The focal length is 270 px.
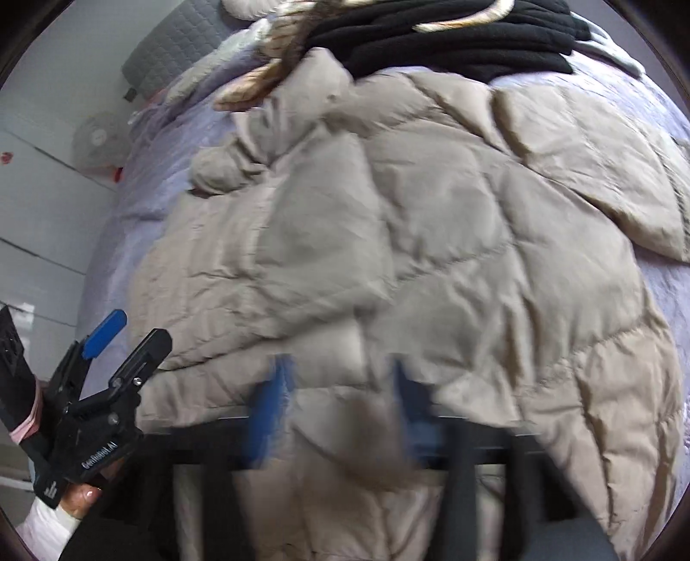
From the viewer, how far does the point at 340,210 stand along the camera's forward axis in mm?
153

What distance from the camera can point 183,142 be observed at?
44.5cm

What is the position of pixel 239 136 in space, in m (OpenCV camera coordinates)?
(-0.106, -0.167, 0.231)

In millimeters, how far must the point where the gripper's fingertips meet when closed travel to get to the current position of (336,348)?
25

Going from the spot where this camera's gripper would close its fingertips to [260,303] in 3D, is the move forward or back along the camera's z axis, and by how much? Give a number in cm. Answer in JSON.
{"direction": "forward", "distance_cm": 4.5}

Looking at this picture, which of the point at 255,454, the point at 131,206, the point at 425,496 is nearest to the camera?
the point at 255,454

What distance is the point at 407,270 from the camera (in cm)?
13.7

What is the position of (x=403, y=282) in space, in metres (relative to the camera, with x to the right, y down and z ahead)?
(0.035, -0.006, 0.144)

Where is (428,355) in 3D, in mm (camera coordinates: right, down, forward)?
(47, 33, 132)

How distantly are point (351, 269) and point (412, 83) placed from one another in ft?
0.54

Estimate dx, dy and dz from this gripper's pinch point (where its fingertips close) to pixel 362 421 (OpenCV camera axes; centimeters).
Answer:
(1.2, 3.5, 0.5)

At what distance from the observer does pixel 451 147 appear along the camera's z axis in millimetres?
129

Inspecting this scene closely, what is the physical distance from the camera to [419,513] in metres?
0.10

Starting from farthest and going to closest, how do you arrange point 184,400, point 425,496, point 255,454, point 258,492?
point 184,400, point 258,492, point 425,496, point 255,454

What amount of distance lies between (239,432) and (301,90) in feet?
0.87

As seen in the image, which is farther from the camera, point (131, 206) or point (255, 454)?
point (131, 206)

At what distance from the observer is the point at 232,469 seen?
0.06 meters

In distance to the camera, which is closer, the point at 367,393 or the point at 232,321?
the point at 367,393

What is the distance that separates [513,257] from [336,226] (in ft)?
0.34

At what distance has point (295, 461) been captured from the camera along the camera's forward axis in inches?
5.60

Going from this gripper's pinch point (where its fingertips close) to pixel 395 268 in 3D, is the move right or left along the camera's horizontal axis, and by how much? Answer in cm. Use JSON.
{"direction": "right", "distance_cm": 2.9}

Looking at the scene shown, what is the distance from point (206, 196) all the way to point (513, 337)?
0.31 m

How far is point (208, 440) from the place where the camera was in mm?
64

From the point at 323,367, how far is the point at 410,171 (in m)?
0.13

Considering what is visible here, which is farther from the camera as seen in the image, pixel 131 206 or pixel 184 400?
pixel 131 206

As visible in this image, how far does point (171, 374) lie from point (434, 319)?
242 mm

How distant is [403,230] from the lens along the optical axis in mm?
137
